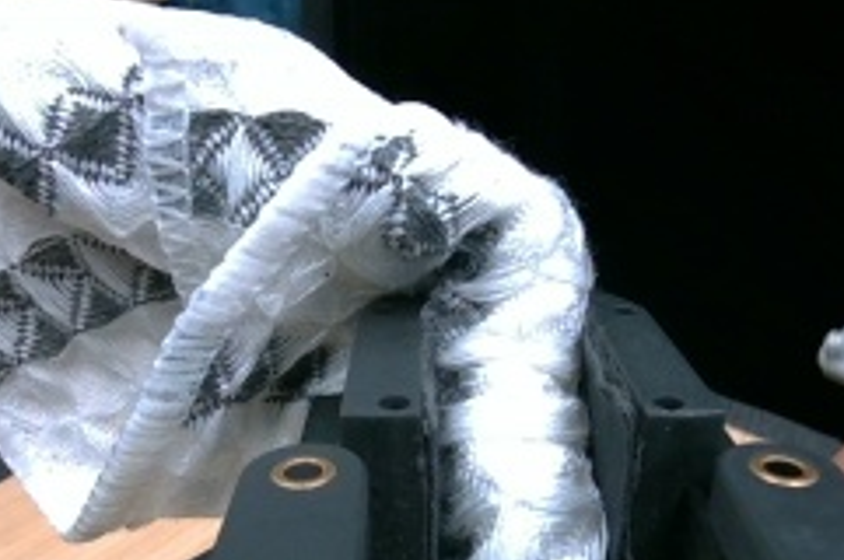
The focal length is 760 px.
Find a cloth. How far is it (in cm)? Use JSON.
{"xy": [120, 197], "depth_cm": 9.6}
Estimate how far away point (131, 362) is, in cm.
11.3
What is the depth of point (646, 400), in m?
0.081
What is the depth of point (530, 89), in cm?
114.0
